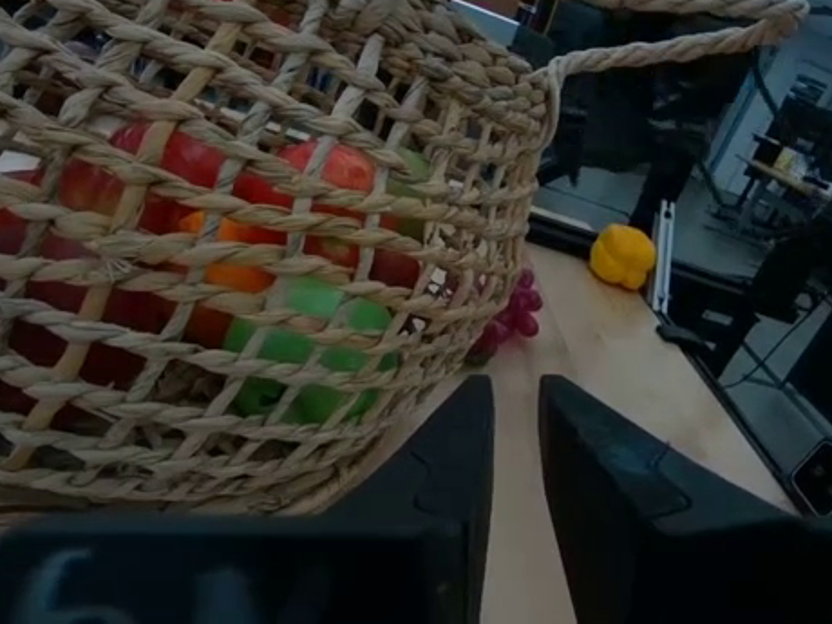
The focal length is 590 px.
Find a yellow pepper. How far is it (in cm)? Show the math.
Location: (623, 255)
Opposite edges: (595, 242), (650, 270)
Size in pixels = √((650 - 595)² + (270 - 242)²) = 62 px
Actual size ≈ 7.5 cm
Depth = focal length × actual size / size in pixels = 590 × 7.5 / 62 = 71.4 cm
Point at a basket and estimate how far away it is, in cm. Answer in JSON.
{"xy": [208, 152], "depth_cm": 18.8}
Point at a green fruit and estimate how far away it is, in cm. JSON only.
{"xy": [313, 297], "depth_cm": 21.2}
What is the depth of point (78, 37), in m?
0.18
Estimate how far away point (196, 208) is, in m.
0.19
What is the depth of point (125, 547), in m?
0.03
